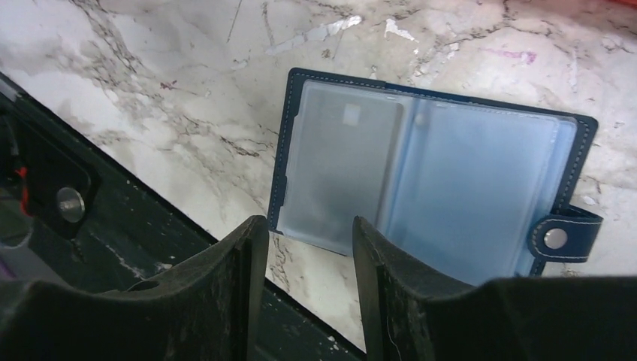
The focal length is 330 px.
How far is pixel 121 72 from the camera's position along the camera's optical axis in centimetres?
23.7

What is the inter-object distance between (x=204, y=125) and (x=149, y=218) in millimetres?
90

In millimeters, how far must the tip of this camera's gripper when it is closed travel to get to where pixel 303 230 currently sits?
58

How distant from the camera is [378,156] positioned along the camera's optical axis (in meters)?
0.183

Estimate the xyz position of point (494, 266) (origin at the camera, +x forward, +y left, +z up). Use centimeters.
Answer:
(16.7, -9.0, -4.3)

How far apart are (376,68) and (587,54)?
0.099 m

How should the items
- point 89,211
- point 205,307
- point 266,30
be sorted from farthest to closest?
1. point 89,211
2. point 266,30
3. point 205,307

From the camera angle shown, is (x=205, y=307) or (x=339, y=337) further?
(x=339, y=337)

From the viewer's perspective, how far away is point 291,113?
19.6 cm

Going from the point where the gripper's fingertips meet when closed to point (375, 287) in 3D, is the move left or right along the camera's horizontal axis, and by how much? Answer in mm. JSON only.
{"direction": "right", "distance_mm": 20}

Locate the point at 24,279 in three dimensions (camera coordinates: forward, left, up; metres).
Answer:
(0.305, 0.280, -0.092)

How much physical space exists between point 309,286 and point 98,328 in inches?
7.15

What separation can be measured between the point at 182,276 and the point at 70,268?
11.00 inches

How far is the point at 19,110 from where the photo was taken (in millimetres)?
275

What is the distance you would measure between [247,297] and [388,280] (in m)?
0.054

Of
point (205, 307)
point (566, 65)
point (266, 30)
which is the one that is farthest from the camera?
point (266, 30)

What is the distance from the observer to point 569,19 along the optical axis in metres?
0.151

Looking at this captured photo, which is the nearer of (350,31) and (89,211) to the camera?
(350,31)

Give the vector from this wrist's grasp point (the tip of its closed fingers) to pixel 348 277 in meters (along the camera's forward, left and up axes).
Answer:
(0.058, -0.023, -0.041)

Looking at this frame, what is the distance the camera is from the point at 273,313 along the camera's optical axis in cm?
22.9

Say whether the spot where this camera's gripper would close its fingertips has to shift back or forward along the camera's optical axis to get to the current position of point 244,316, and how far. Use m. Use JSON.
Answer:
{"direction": "back", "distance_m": 0.043}

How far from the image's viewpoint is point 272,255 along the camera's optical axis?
0.727 ft

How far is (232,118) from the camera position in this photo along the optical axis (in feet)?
0.702

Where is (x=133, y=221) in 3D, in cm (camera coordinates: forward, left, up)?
(25.6, 14.8, -3.1)

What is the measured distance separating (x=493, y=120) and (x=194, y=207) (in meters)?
0.197

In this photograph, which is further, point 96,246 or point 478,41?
point 96,246

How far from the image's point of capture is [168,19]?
21.7cm
